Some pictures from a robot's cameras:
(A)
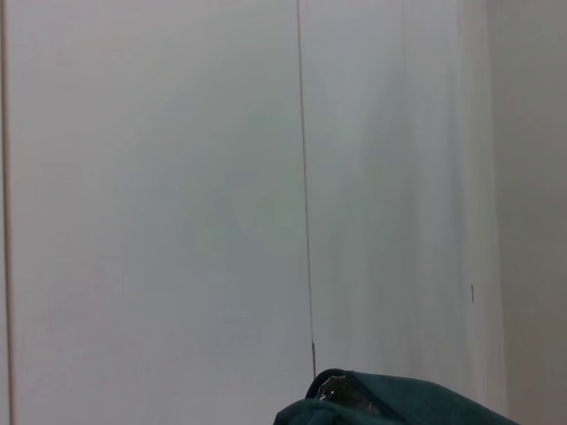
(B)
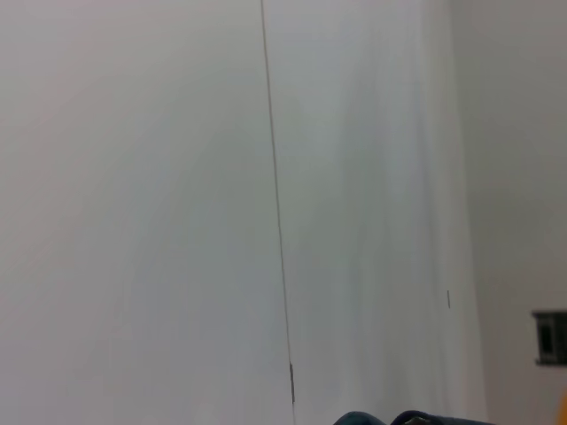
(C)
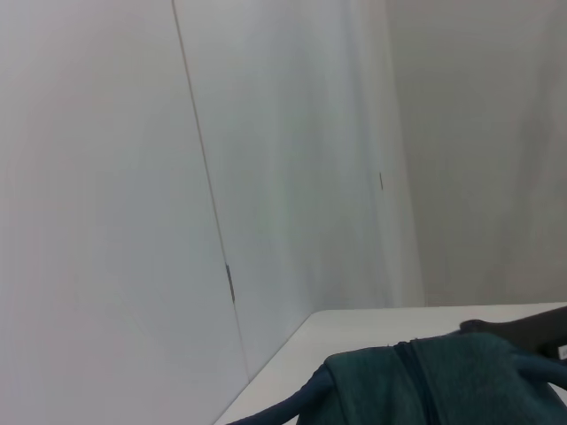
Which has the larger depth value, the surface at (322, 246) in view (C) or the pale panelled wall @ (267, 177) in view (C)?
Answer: the surface at (322, 246) in view (C)
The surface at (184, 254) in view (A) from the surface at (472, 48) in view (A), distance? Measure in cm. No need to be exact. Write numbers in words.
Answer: one hundred thirteen centimetres
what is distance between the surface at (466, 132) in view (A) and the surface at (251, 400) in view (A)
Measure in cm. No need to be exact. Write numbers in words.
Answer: ninety-two centimetres
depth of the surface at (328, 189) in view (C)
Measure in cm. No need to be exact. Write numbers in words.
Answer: ninety centimetres
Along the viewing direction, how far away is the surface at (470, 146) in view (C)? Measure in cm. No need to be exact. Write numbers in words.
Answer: one hundred forty-three centimetres
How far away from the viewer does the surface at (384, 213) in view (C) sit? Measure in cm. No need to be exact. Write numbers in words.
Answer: one hundred twenty-four centimetres
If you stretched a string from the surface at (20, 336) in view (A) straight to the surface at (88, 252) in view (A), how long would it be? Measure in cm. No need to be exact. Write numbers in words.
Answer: seven centimetres
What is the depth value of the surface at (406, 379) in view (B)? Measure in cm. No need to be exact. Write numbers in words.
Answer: ninety-three centimetres
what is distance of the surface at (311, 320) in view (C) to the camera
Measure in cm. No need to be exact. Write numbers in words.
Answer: seventy-nine centimetres
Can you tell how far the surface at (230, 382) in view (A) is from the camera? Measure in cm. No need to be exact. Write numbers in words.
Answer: fifty-one centimetres
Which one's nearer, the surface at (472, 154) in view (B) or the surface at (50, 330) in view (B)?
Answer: the surface at (50, 330) in view (B)
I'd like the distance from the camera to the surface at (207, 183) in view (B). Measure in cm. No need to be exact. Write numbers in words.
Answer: fifty centimetres
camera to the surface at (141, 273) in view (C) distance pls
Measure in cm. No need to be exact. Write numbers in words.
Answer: forty-six centimetres
